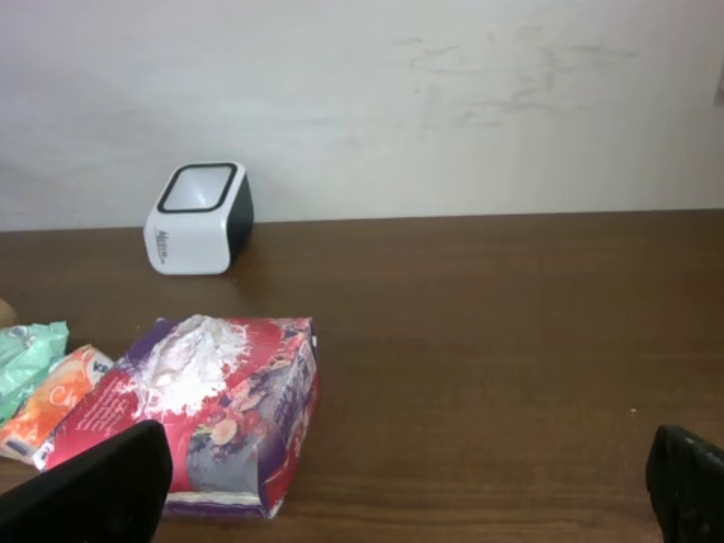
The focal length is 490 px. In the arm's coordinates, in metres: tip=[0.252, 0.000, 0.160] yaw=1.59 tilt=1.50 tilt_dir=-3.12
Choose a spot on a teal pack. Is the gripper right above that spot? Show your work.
Teal pack: pixel (6, 361)
Spot straight below the gripper: below the picture
Gap right in the picture ≈ -0.293 m
Gap up in the picture ≈ 0.202 m
Picture right, in the arm's axes = (cos(yaw), sin(yaw)) = (cos(1.59), sin(1.59)) = (-0.019, 1.000)
Picture up, in the arm's axes = (-sin(yaw), cos(yaw)) = (-1.000, -0.019)
Move = gap right × picture right + gap up × picture up = -0.293 × (-0.019, 1.000) + 0.202 × (-1.000, -0.019) = (-0.196, -0.297) m
Target = tip + move = (0.252, 0.000) + (-0.196, -0.297) = (0.056, -0.297) m
Length of the move = √((-0.196)² + (-0.297)²) = 0.356 m
Lined up (within 0.02 m)? 0.356 ≥ 0.02, so no
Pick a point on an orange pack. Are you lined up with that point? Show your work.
Orange pack: pixel (83, 367)
Spot straight below the gripper: below the picture
Gap right in the picture ≈ -0.218 m
Gap up in the picture ≈ 0.177 m
Picture right, in the arm's axes = (cos(yaw), sin(yaw)) = (cos(1.59), sin(1.59)) = (-0.019, 1.000)
Picture up, in the arm's axes = (-sin(yaw), cos(yaw)) = (-1.000, -0.019)
Move = gap right × picture right + gap up × picture up = -0.218 × (-0.019, 1.000) + 0.177 × (-1.000, -0.019) = (-0.173, -0.221) m
Target = tip + move = (0.252, 0.000) + (-0.173, -0.221) = (0.079, -0.221) m
Length of the move = √((-0.173)² + (-0.221)²) = 0.281 m
Lined up (within 0.02 m)? 0.281 ≥ 0.02, so no
